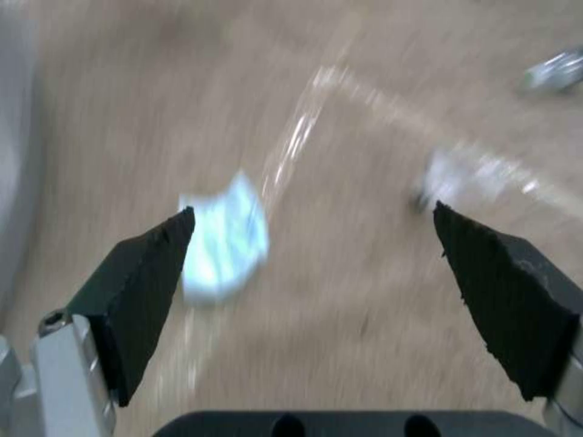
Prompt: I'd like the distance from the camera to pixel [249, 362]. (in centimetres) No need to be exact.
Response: Roughly 32 cm.

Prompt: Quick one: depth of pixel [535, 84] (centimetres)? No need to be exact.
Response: Depth: 61 cm.

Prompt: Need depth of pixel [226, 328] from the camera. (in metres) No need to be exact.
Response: Roughly 0.33 m from the viewpoint.

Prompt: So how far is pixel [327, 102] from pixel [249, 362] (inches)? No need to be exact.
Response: My estimate is 14 in.

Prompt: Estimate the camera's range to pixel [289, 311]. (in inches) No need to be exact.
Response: Pixel [289, 311] sits about 14 in away.

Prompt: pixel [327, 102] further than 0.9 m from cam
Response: No.

